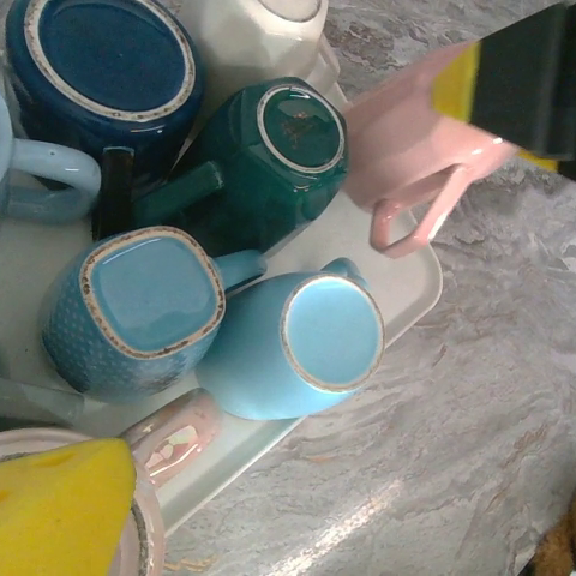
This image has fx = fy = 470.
To line up with the light blue mug at column 297, row 347, should the gripper head left or head right? Format: JSON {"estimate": "left"}
Based on the image, should the gripper go right or left to line up with the navy mug at column 105, row 72? Format: JSON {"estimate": "left"}
Looking at this image, is the gripper to the left of the pink mug at column 414, row 155? Format: JSON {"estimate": true}
fingertips to the left of the tray at column 9, row 281? Format: JSON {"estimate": false}
Which way does the pink mug at column 414, row 155 have to go in the picture to reach the tray at column 9, row 281? Up or down? Format: JSON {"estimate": "down"}
Image-space vertical direction needed to move the navy mug at column 105, row 72 onto the light blue mug at column 297, row 347: up or down? Format: JSON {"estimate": "down"}
